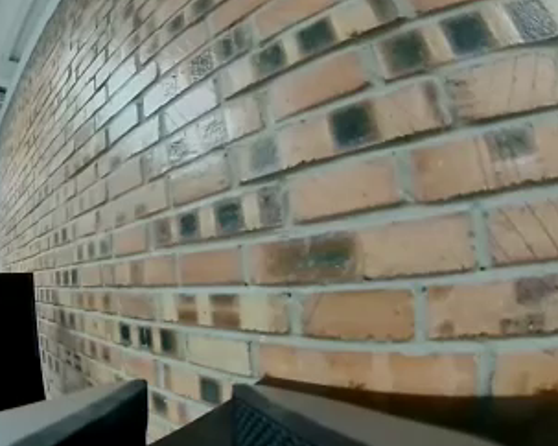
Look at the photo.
Of the point at x=150, y=183 and the point at x=188, y=358, the more remote from the camera is the point at x=150, y=183.
A straight line from the point at x=188, y=358 to the point at x=315, y=155 would be 33.1cm long.
Seen from the camera, the point at x=81, y=35 lies at a depth of 64.4cm.
